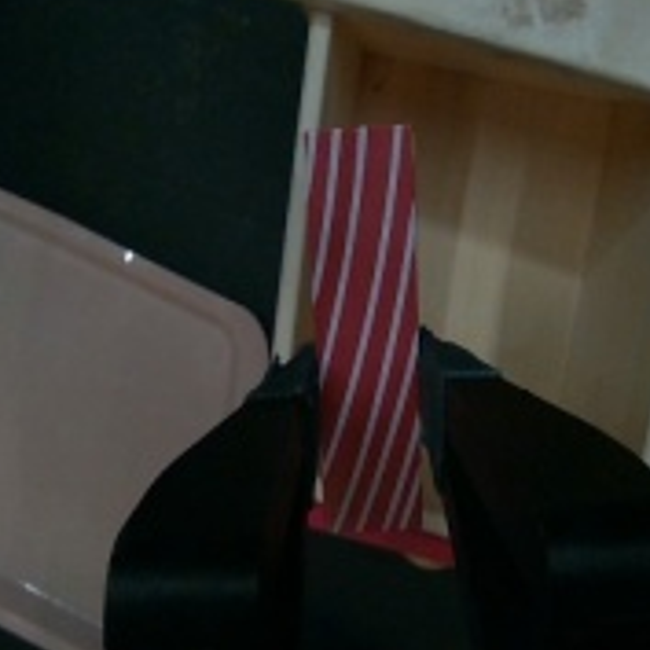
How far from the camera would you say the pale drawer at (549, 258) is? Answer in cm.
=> 23.2 centimeters.
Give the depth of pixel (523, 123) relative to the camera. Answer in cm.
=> 23.1 centimeters.
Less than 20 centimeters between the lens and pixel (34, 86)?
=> No.
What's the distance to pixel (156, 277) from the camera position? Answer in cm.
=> 25.5 centimeters.
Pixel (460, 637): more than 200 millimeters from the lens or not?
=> Yes.
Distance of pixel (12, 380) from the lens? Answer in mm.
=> 280 millimeters.
